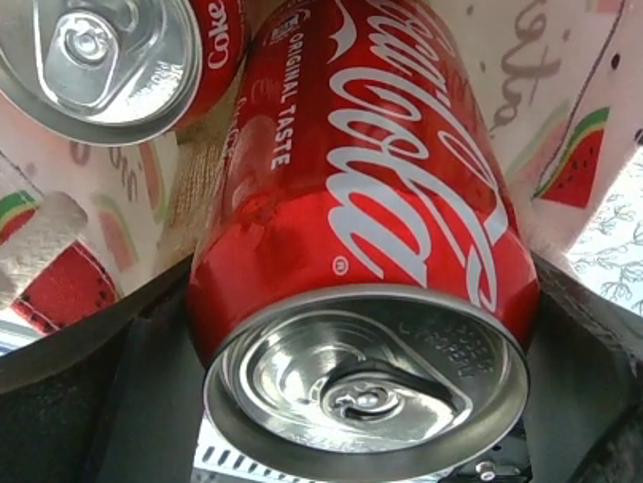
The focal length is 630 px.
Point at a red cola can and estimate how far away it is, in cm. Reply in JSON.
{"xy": [363, 295], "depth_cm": 8.8}
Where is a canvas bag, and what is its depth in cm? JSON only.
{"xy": [578, 32], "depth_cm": 16.0}
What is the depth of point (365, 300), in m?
0.089
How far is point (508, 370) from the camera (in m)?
0.098
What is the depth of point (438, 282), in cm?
9.1
